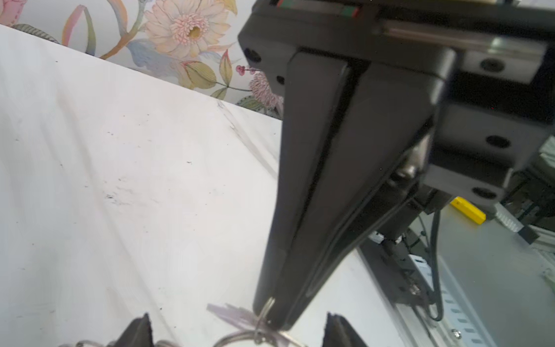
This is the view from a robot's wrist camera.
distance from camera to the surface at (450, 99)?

11.1 centimeters

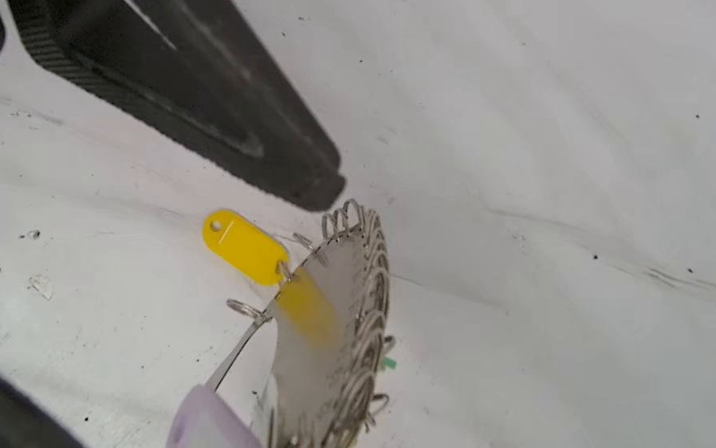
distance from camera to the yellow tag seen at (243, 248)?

27.9 centimeters

